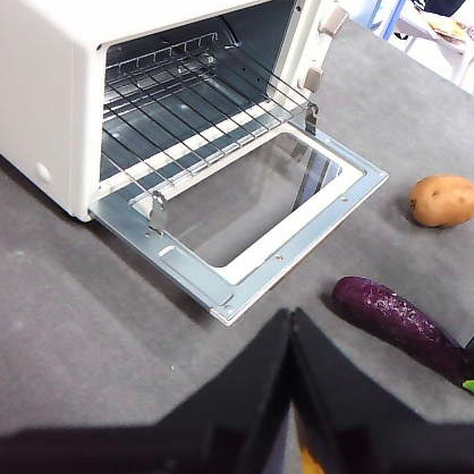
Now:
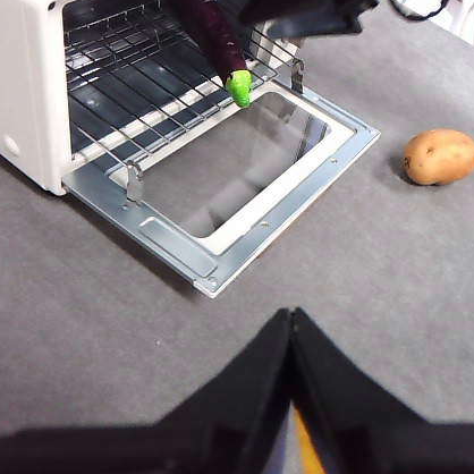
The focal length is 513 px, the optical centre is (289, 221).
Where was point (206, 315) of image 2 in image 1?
[219, 343]
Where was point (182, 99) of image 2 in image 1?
[203, 135]
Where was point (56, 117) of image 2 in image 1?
[91, 148]
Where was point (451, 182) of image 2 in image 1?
[455, 225]
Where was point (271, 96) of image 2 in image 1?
[284, 137]
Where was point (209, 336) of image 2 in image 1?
[221, 363]
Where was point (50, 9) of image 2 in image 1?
[97, 50]
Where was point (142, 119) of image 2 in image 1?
[166, 152]
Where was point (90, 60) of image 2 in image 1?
[119, 96]
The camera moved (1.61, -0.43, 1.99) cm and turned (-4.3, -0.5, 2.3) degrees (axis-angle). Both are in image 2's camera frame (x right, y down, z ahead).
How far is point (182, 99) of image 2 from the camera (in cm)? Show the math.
In image 1: (203, 135)
Lens distortion: small
Without the rotation = (203, 135) rotated by (4.3, 0.5, -2.3) degrees = (202, 99)
Disparity in x = 202 - 182 = 20 px
Pixels from centre = 202 - 289 = -87 px
Depth = (focal length * move right - pixels from centre * move ahead) / disparity = (513 * 1.61 - (-87) * 1.99) / 20 = (825.93 - (-173.13)) / 20 = 999.06 / 20 = 50.0 cm
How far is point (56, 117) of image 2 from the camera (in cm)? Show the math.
In image 1: (91, 148)
Lens distortion: small
Without the rotation = (91, 148) rotated by (4.3, 0.5, -2.3) degrees = (90, 117)
Disparity in x = 90 - 56 = 34 px
Pixels from centre = 90 - 289 = -199 px
Depth = (focal length * move right - pixels from centre * move ahead) / disparity = (513 * 1.61 - (-199) * 1.99) / 34 = (825.93 - (-396.01)) / 34 = 1221.94 / 34 = 35.9 cm
